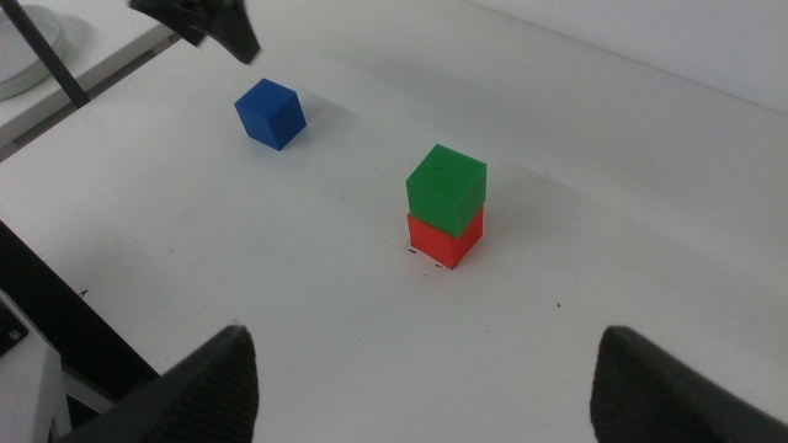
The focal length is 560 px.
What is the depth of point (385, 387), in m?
0.465
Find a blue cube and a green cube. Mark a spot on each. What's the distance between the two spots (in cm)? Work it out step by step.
Blue cube: pixel (266, 106), depth ≈ 60.1 cm
Green cube: pixel (447, 180), depth ≈ 45.3 cm
Difference in the image plane ≈ 20.2 cm
Depth difference = 60.1 − 45.3 = 14.8 cm
Distance = √(difference in the image plane² + depth difference²) = √(20.2² + 14.8²) = 25.0 cm
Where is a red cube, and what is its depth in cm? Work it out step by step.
Location: (447, 247)
Edges: (412, 243), (481, 236)
Span in the image = √((481 − 412)² + (243 − 236)²) = 69 px
True span ≈ 6.5 cm
Distance = focal length × true span ÷ span in the image = 560 × 6.5 ÷ 69 = 52.8 cm
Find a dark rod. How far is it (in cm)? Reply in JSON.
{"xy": [75, 91], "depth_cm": 70.1}
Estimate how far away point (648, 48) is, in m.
0.644
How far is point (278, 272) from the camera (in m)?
0.540
